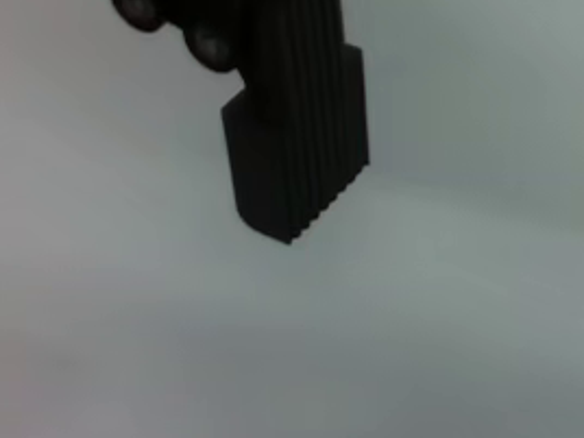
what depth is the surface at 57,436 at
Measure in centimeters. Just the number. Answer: 20.2
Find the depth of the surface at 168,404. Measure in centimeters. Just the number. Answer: 20.2
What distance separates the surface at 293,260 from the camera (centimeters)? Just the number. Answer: 20.6
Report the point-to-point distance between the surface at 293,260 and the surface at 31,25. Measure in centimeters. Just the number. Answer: 5.8
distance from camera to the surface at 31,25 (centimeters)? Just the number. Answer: 21.9
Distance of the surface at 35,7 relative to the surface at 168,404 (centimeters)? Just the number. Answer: 6.8
